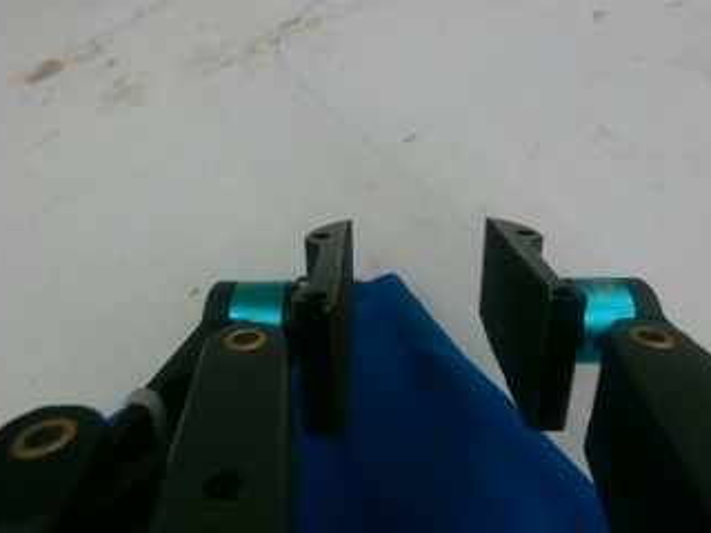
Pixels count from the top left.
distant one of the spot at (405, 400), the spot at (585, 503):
The spot at (405, 400).
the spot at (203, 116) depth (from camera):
185 mm.
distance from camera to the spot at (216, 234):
156 mm.
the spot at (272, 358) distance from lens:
67 mm.
